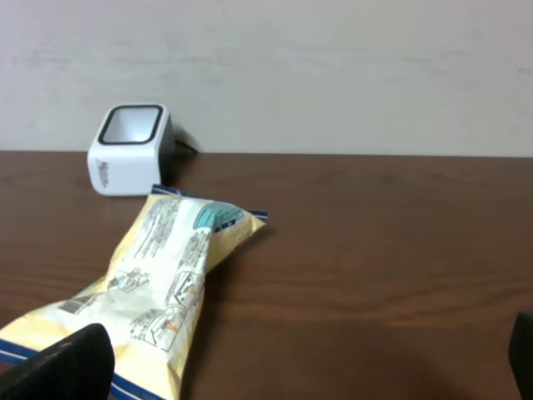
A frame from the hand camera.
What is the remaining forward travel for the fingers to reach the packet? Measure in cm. 15.9 centimetres.
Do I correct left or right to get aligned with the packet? Left.
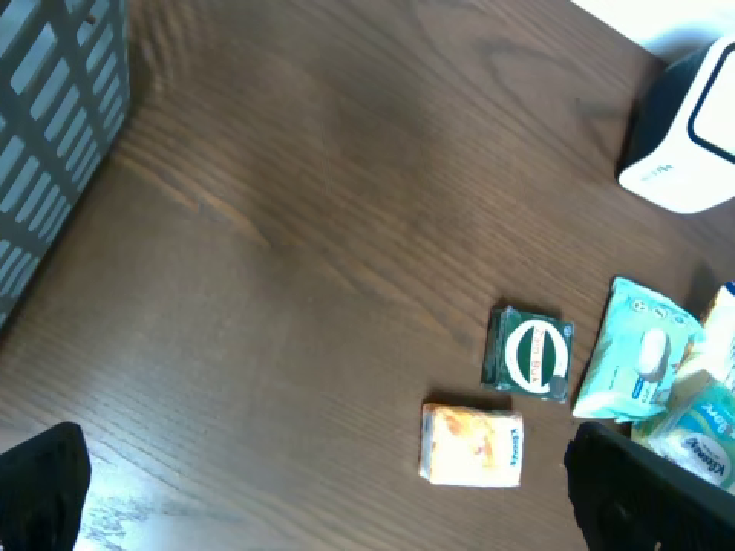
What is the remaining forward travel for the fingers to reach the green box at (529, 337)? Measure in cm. 25.2 centimetres.
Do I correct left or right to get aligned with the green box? Right.
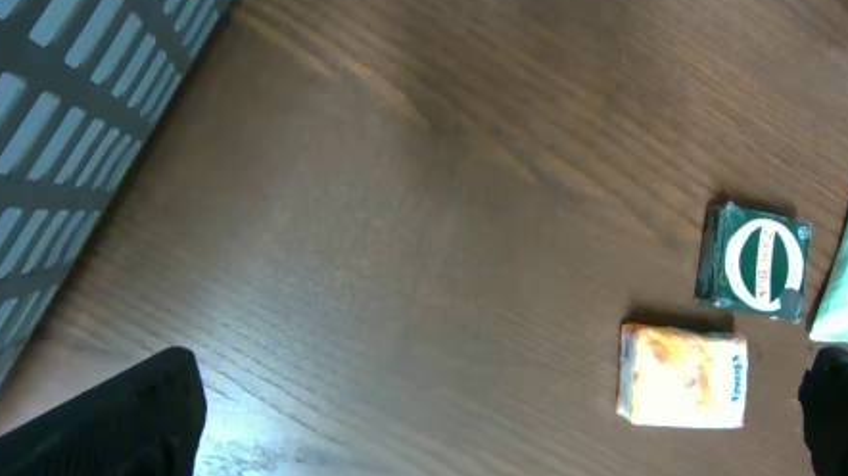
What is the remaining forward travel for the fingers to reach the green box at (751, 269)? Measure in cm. 24.2 centimetres.
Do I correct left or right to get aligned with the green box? Right.
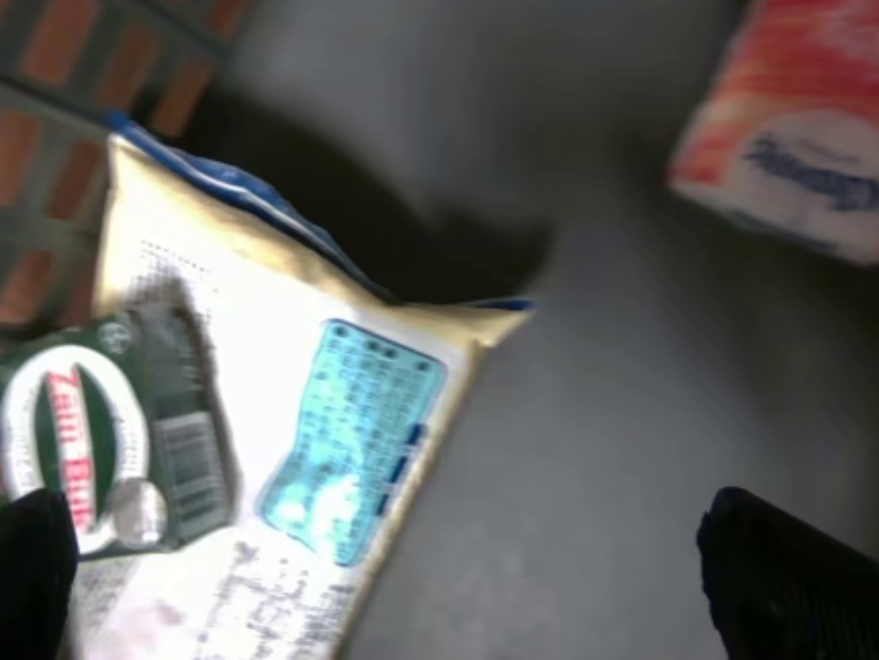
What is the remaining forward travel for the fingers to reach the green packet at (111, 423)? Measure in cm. 6.9 centimetres.
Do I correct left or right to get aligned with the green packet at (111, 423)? Left.
